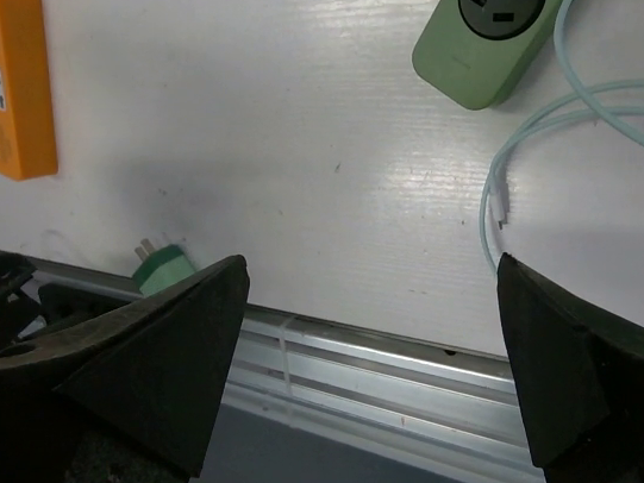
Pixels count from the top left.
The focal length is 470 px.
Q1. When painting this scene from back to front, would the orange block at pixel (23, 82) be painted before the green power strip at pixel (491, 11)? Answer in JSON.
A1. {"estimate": "yes"}

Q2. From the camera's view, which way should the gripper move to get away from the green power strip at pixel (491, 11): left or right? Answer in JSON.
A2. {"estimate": "left"}

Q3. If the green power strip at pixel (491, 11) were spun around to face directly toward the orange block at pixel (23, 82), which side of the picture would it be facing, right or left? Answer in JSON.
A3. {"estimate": "left"}

